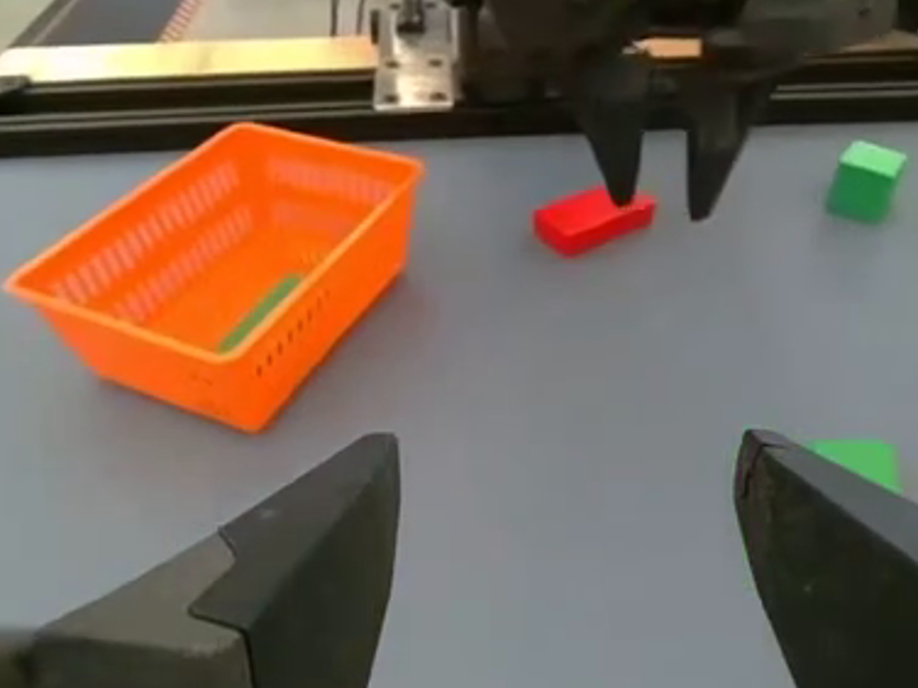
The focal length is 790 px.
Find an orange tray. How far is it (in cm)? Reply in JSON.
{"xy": [223, 264], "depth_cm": 40.6}
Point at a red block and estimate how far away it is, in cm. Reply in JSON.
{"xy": [587, 220], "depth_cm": 41.4}
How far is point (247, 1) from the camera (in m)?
3.05
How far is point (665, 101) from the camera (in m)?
0.51
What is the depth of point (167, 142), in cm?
49.8
